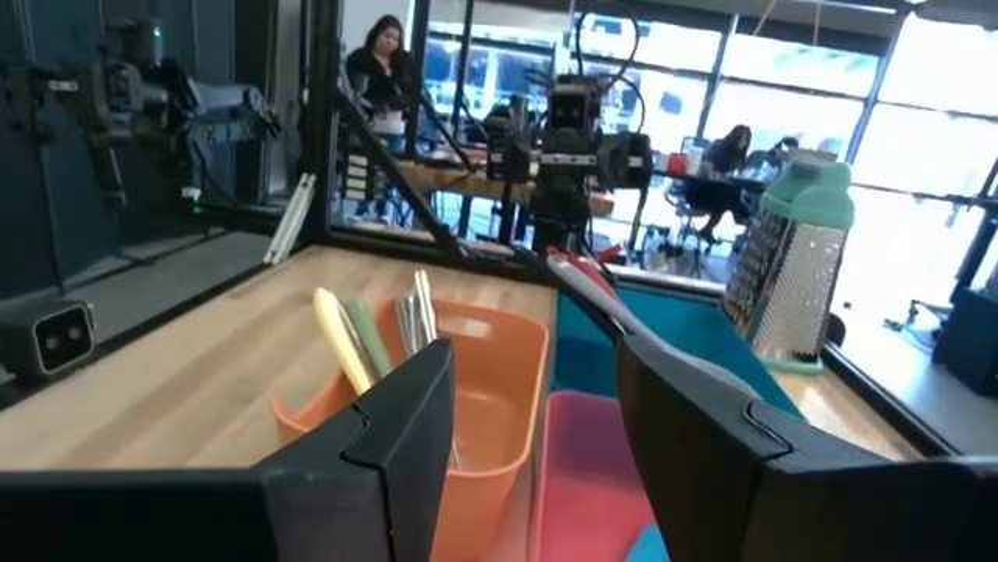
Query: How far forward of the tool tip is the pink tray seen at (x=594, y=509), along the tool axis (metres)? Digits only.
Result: 0.166
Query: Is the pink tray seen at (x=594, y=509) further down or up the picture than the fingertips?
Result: down
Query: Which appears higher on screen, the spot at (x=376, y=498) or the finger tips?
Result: the finger tips
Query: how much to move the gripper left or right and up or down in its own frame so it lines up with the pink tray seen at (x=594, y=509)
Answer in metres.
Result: right 0.055, down 0.209
